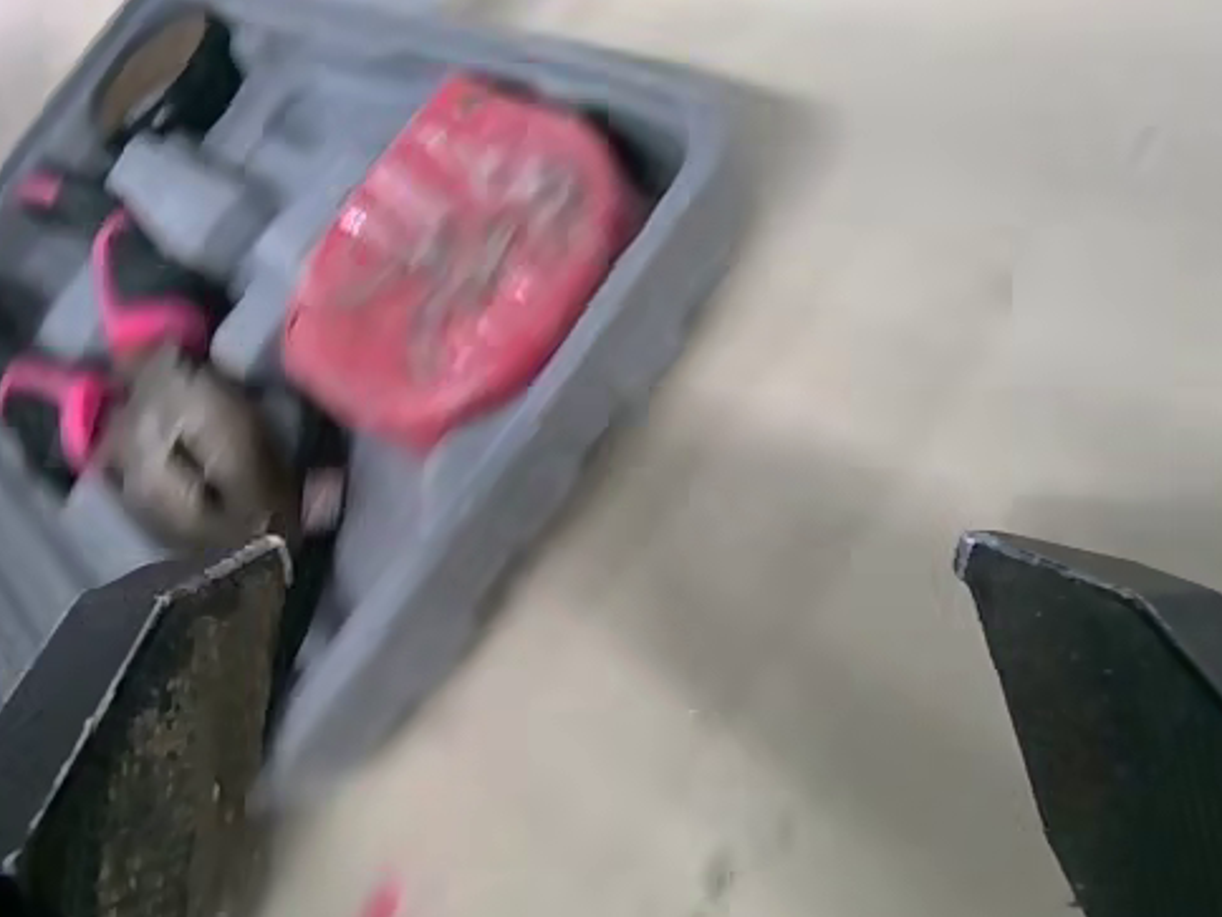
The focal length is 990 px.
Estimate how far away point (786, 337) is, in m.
0.143
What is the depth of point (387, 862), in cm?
13.8
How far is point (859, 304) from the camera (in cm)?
14.0
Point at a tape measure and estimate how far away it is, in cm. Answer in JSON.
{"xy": [453, 253], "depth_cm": 15.2}
